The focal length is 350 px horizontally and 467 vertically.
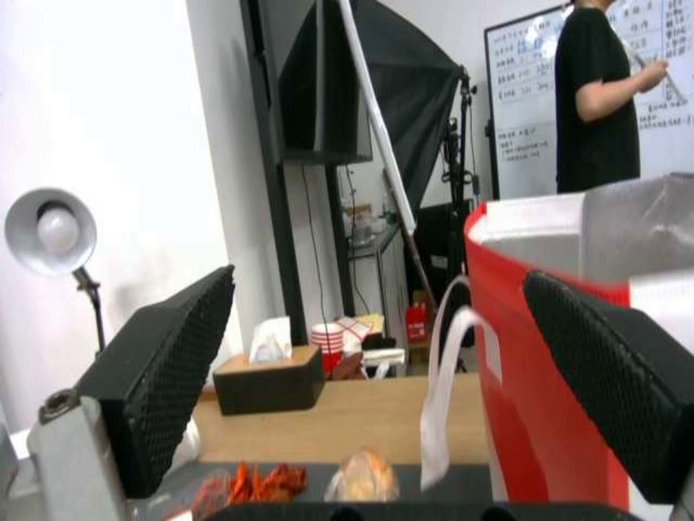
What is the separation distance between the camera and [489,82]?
222.4cm

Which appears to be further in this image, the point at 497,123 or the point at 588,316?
the point at 497,123

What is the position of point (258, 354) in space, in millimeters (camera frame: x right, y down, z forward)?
(-203, 158, 794)

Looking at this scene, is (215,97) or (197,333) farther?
(215,97)

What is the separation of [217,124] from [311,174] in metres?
0.54

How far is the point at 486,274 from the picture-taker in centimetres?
24.6

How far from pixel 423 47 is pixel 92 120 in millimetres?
1054

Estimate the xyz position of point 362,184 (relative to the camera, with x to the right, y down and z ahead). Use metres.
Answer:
(0.112, -0.438, 2.676)

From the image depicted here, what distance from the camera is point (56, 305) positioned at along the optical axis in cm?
102.1

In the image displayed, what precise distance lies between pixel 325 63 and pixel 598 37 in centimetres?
104.8

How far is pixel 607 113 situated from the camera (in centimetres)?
129.0

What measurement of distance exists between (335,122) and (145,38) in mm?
534

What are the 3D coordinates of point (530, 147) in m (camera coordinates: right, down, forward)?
(1.168, -0.543, 2.217)

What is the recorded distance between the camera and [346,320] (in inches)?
55.81

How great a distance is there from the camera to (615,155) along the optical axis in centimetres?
132.6

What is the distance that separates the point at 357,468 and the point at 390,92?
3.284ft

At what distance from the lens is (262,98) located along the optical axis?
33.96 inches

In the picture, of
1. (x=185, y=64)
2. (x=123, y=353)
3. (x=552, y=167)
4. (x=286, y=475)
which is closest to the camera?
(x=123, y=353)

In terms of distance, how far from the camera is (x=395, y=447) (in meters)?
0.59

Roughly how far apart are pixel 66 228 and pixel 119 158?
32.0cm

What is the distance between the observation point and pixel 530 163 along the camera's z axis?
2232 mm

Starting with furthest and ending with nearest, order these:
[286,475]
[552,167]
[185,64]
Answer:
1. [552,167]
2. [185,64]
3. [286,475]

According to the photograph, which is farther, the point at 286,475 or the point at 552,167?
the point at 552,167
